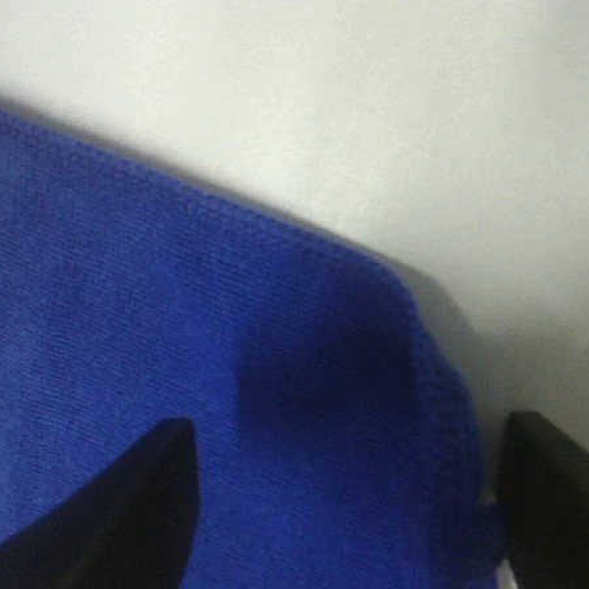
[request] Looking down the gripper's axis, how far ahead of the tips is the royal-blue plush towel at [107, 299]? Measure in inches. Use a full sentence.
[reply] For the fingertips to be even with the royal-blue plush towel at [107, 299], the arm must advance 0.9 inches.
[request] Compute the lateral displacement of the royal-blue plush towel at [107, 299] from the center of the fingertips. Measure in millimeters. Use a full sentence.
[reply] The lateral shift required before the jaws line up with the royal-blue plush towel at [107, 299] is 48 millimeters left.
